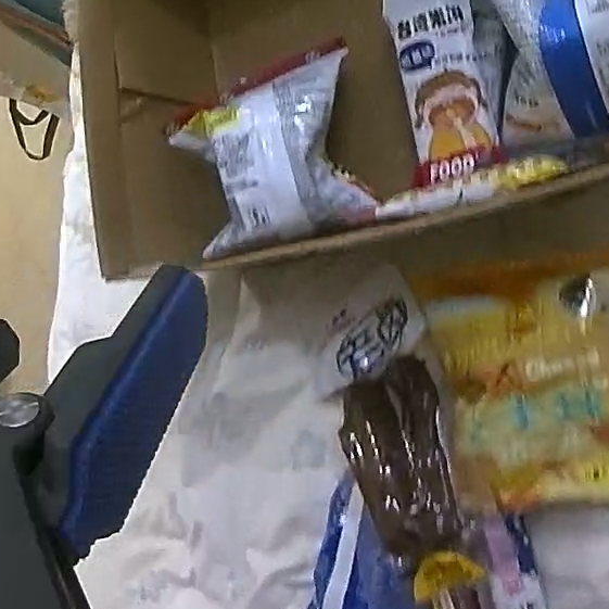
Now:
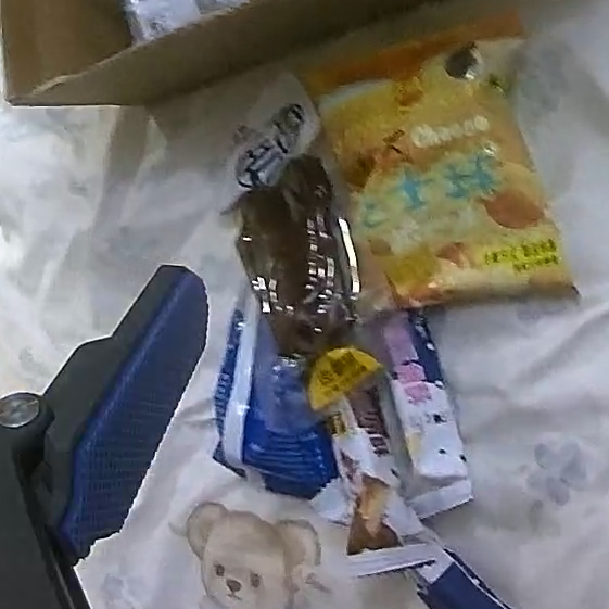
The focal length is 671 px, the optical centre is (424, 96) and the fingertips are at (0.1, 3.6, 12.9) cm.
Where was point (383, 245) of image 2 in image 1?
[489, 458]
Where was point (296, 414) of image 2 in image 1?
[400, 602]
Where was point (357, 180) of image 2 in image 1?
[465, 395]
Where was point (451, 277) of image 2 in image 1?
[552, 488]
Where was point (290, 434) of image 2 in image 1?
out of view
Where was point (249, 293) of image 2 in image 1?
[352, 482]
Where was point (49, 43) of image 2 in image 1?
[141, 218]
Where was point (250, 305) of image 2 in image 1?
[353, 493]
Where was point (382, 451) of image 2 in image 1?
out of view
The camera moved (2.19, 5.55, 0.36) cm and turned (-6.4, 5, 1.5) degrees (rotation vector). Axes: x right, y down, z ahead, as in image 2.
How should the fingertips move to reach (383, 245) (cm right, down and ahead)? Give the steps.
Same point in image 1: (489, 458)
Lens distortion: too large to triangulate
Depth ~ 23.2 cm
Right of the camera = (x - centre x) * depth / focal length = (383 - 424) * 23.2 / 671 = -1.4 cm
Down from the camera = (y - centre y) * depth / focal length = (245 - 96) * 23.2 / 671 = 5.2 cm
From the fingertips = (right, down, depth) - fingertips = (-1.4, 5.2, 23.2) - (0.1, 3.6, 12.9) = (-1.5, 1.6, 10.3) cm
Between the fingers? no
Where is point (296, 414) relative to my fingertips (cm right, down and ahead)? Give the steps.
Same point in image 1: (400, 602)
Lens distortion: too large to triangulate
Depth ~ 21.9 cm
Right of the camera ~ -4.6 cm
Down from the camera ~ 11.4 cm
From the fingertips = (right, down, depth) - fingertips = (-4.6, 11.4, 21.9) - (0.1, 3.6, 12.9) = (-4.7, 7.8, 9.0) cm
Between the fingers? no
